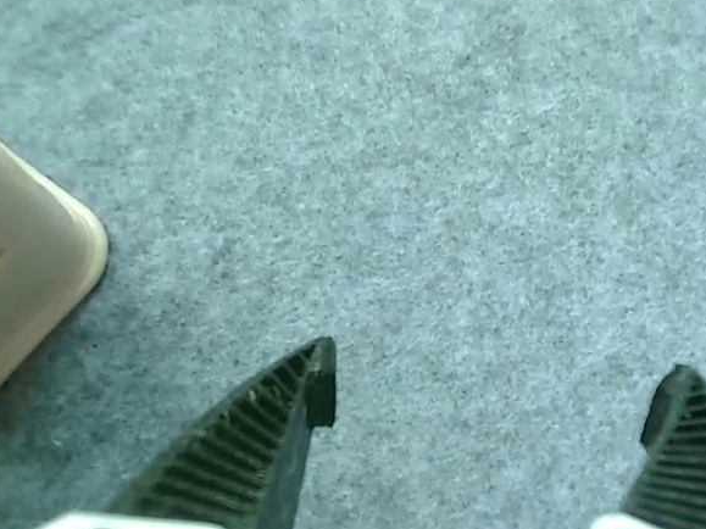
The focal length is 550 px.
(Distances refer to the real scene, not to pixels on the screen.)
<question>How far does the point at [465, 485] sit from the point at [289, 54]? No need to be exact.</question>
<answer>around 16 cm</answer>
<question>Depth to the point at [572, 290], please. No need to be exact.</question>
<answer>around 19 cm</answer>
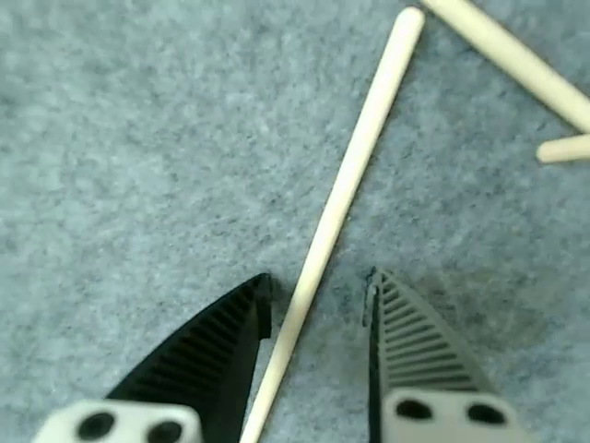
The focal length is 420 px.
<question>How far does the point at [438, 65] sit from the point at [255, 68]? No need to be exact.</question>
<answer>around 4 cm</answer>
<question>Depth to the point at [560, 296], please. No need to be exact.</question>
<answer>around 12 cm</answer>
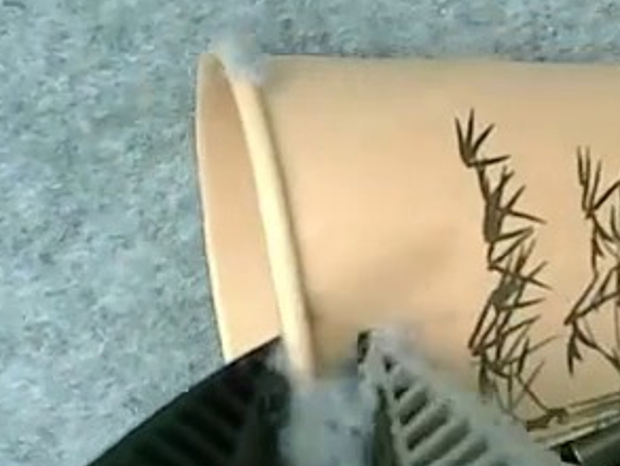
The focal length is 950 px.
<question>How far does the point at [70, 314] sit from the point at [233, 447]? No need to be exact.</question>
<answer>around 8 cm</answer>
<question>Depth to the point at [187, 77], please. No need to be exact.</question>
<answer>around 15 cm</answer>
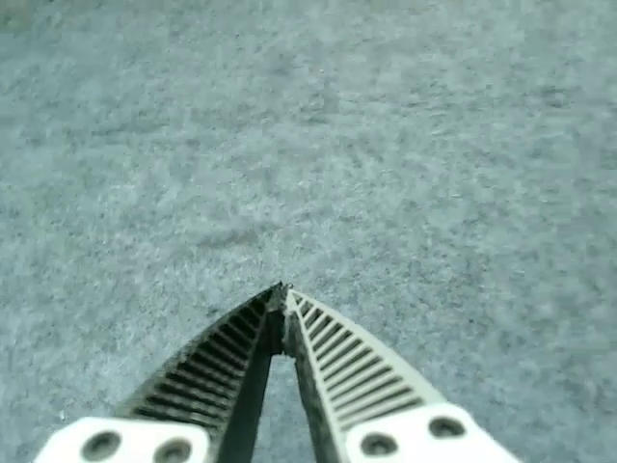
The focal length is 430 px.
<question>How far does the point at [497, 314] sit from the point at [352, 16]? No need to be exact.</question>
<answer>around 14 cm</answer>
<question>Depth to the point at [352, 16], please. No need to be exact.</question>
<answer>around 19 cm</answer>
